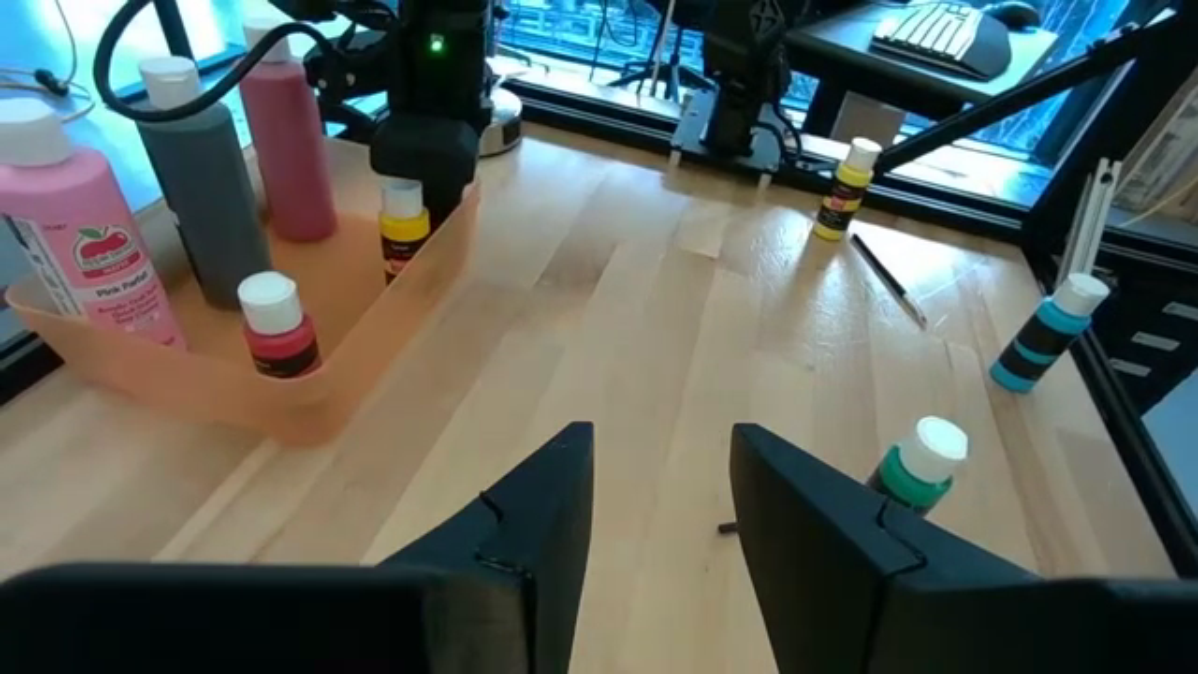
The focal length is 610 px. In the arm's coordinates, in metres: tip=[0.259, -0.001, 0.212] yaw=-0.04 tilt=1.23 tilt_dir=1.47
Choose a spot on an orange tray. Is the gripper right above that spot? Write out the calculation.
Orange tray: pixel (281, 405)
Spot straight below the gripper: below the picture
Gap right in the picture ≈ -0.160 m
Gap up in the picture ≈ 0.160 m
Picture right, in the arm's axes = (cos(yaw), sin(yaw)) = (cos(-0.04), sin(-0.04)) = (0.999, -0.040)
Picture up, in the arm's axes = (-sin(yaw), cos(yaw)) = (0.040, 0.999)
Move = gap right * picture right + gap up * picture up = -0.160 * (0.999, -0.040) + 0.160 * (0.040, 0.999) = (-0.153, 0.166) m
New position = tip + move = (0.259, -0.001) + (-0.153, 0.166) = (0.106, 0.165) m
Distance to move = sqrt((-0.153)^2 + 0.166^2) = 0.226 m
Lined up (within 0.02 m)? 0.226 >= 0.02, so no
